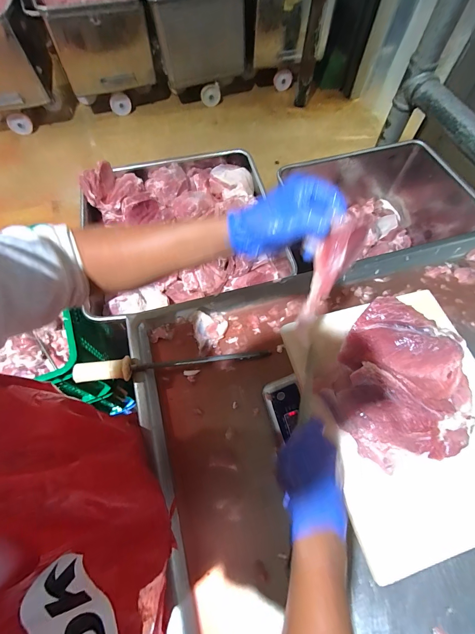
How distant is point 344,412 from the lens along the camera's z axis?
1.399 feet

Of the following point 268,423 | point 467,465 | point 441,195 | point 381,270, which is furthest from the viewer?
point 441,195

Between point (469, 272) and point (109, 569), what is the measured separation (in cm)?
91.6

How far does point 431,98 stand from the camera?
53.97 inches

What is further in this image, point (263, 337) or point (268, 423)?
point (263, 337)

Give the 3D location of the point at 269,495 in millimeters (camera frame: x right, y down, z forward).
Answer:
(57, 315, 517)

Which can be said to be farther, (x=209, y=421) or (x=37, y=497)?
(x=209, y=421)

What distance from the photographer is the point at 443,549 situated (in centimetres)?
38.0

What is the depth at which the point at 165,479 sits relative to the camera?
51.9 centimetres

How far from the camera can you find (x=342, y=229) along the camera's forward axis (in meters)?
0.306

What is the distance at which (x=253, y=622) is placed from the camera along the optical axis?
473 mm

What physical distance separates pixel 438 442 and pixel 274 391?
26.9 cm

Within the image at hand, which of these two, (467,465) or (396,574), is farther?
(467,465)

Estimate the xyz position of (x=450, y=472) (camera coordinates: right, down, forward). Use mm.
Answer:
(318, 232, 438)

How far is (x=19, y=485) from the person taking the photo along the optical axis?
193 millimetres

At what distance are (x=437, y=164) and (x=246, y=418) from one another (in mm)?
1375

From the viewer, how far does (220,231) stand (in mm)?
330

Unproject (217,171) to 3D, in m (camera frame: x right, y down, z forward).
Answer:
(-0.075, -0.545, 1.100)

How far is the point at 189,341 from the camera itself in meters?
0.668

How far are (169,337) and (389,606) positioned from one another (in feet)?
1.975

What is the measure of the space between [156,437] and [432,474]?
1.526 feet

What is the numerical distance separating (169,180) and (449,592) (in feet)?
4.245

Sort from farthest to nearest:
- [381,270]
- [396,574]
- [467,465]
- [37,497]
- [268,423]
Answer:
[381,270] → [268,423] → [467,465] → [396,574] → [37,497]
